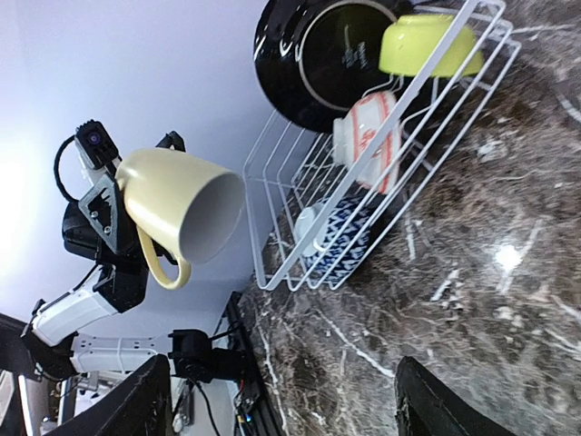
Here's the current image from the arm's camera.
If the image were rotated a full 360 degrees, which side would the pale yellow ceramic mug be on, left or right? Left
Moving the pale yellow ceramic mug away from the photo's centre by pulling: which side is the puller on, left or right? Left
